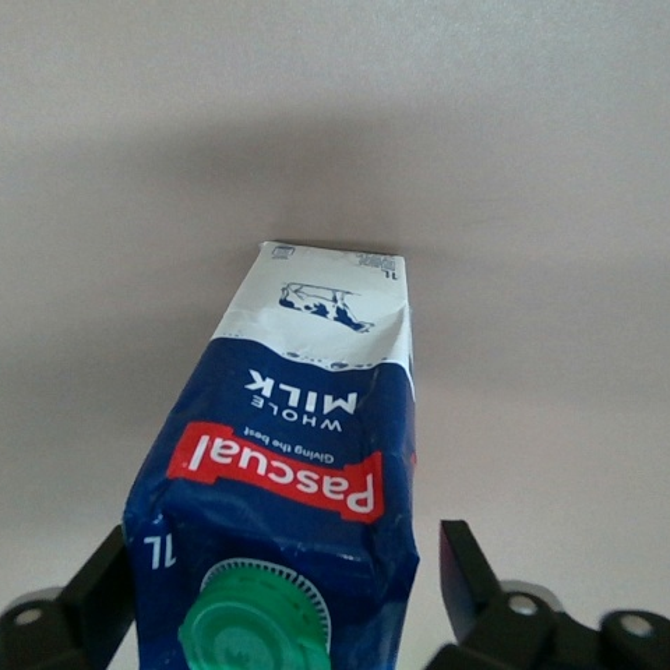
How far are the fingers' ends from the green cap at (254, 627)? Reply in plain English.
Straight-line range from the fingertips to the green cap at (254, 627): 0.044 m.
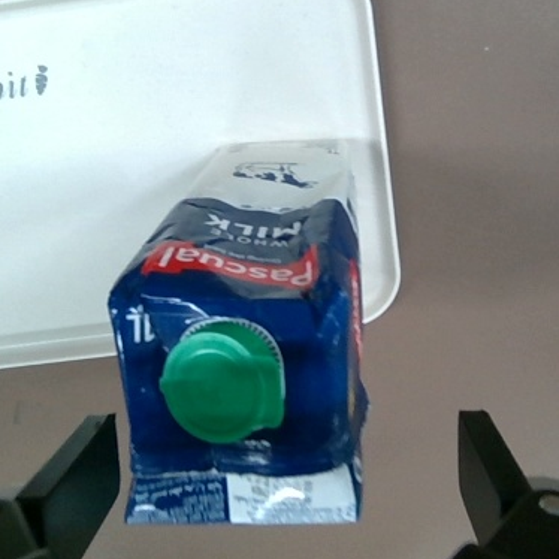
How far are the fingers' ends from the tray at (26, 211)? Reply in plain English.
Straight-line range from the fingertips to the tray at (26, 211): 0.264 m.
